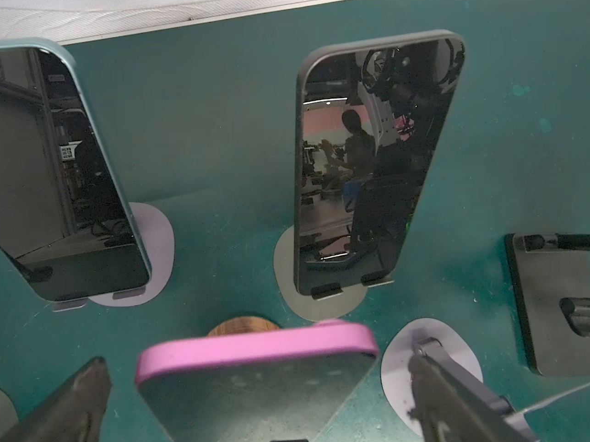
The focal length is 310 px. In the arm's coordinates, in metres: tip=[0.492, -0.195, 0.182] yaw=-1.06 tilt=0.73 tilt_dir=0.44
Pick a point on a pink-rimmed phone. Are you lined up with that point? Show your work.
Pink-rimmed phone: pixel (244, 395)
Spot straight below the gripper: (256, 383)
Error right in the picture ≈ -0.004 m
Error up in the picture ≈ -0.006 m
Picture right, in the arm's axes = (cos(yaw), sin(yaw)) = (cos(-1.06), sin(-1.06)) = (0.489, -0.872)
Picture up, in the arm's axes = (-sin(yaw), cos(yaw)) = (0.872, 0.489)
Move = error right × picture right + error up × picture up = -0.004 × (0.489, -0.872) + (-0.006) × (0.872, 0.489) = (-0.007, 0.001) m
Target = tip + move = (0.492, -0.195) + (-0.007, 0.001) = (0.485, -0.194) m
Distance to move = √((-0.007)² + 0.001²) = 0.007 m
Lined up (within 0.02 m)? 0.007 < 0.02, so yes
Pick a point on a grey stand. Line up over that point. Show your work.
Grey stand: pixel (329, 307)
Spot straight below the gripper: (256, 383)
Error right in the picture ≈ 0.073 m
Error up in the picture ≈ 0.013 m
Picture right, in the arm's axes = (cos(yaw), sin(yaw)) = (cos(-1.06), sin(-1.06)) = (0.489, -0.872)
Picture up, in the arm's axes = (-sin(yaw), cos(yaw)) = (0.872, 0.489)
Move = error right × picture right + error up × picture up = 0.073 × (0.489, -0.872) + 0.013 × (0.872, 0.489) = (0.047, -0.057) m
Target = tip + move = (0.492, -0.195) + (0.047, -0.057) = (0.539, -0.252) m
Distance to move = √(0.047² + (-0.057)²) = 0.074 m
Already lined up (within 0.02 m)? 0.074 ≥ 0.02, so no
